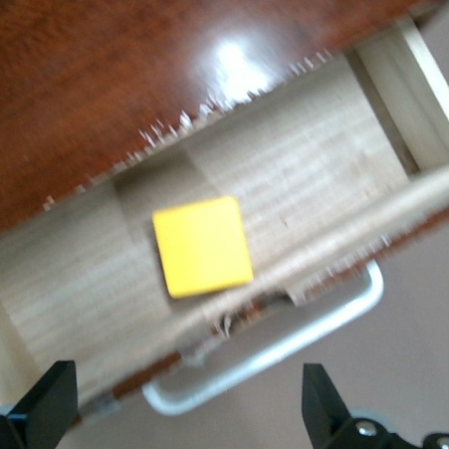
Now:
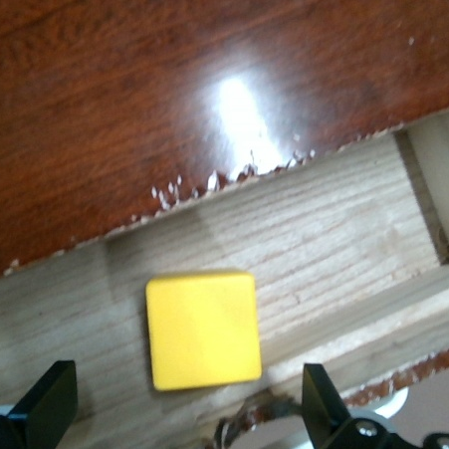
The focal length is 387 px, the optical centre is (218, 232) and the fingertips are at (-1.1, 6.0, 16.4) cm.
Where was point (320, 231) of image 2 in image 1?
[297, 164]
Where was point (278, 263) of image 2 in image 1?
[264, 195]
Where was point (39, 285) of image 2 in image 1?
[74, 236]
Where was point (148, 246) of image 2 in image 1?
[155, 194]
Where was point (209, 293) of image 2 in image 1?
[203, 217]
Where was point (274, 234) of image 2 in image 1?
[258, 171]
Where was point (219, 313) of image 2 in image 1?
[212, 231]
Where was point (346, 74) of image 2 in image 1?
[281, 22]
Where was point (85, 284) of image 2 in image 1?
[109, 232]
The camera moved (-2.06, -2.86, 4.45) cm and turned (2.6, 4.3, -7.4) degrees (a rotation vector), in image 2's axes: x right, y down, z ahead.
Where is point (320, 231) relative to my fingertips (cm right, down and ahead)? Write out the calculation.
In image 1: (297, 164)
Lens distortion: small
With the camera's turn undone = (297, 164) rotated by (-2.6, -4.3, 7.4) degrees = (274, 191)
Shift in x = 274 − 320 = -46 px
Pixels from centre = 274 − 218 = 56 px
Depth = (focal length × move right − pixels from centre × move ahead) ÷ shift = (387 × (-2.06) − 56 × 4.45) ÷ (-46) = (-797.22 − 249.2) ÷ (-46) = -1046.42 ÷ (-46) = 22.7 cm
Right of the camera = (x − centre x) × depth ÷ focal length = (320 − 218) × 22.7 ÷ 387 = 6.0 cm
Down from the camera = (y − centre y) × depth ÷ focal length = (231 − 232) × 22.7 ÷ 387 = -0.1 cm
Offset = (right, down, depth) − fingertips = (6.0, -0.1, 22.7) − (-1.1, 6.0, 16.4) = (7.1, -6.1, 6.3) cm
Would closing now pinch that exact spot? no
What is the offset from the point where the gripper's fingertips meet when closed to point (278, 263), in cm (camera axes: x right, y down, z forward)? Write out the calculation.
In image 1: (264, 195)
Lens distortion: small
With the camera's turn undone = (264, 195) rotated by (-2.6, -4.3, 7.4) degrees = (238, 217)
Shift in y = 217 − 263 = -46 px
Pixels from centre = 217 − 232 = -15 px
Depth = (focal length × move down − pixels from centre × move ahead) ÷ shift = (387 × (-2.86) − (-15) × 4.45) ÷ (-46) = (-1106.82 − (-66.75)) ÷ (-46) = -1040.07 ÷ (-46) = 22.6 cm
Right of the camera = (x − centre x) × depth ÷ focal length = (278 − 218) × 22.6 ÷ 387 = 3.5 cm
Down from the camera = (y − centre y) × depth ÷ focal length = (263 − 232) × 22.6 ÷ 387 = 1.8 cm
Offset = (right, down, depth) − fingertips = (3.5, 1.8, 22.6) − (-1.1, 6.0, 16.4) = (4.6, -4.2, 6.2) cm
Would closing now pinch that exact spot? no
